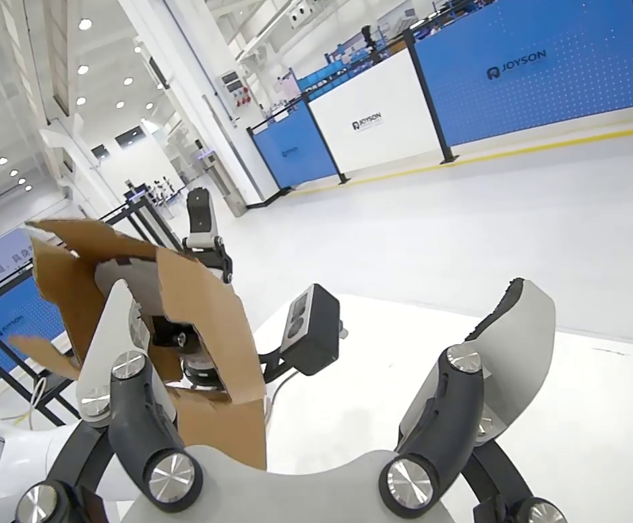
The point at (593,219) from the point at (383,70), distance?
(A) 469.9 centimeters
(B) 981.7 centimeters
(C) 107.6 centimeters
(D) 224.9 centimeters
(D)
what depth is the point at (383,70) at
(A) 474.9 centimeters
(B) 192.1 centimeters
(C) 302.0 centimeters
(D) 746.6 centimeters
(C)
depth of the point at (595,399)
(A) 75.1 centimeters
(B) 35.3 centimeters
(B)
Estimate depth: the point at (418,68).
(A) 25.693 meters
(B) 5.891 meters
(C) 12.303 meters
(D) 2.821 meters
(D)
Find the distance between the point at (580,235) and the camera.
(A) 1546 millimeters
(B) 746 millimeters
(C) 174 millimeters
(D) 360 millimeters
(A)
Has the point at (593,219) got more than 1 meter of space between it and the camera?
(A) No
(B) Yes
(B)
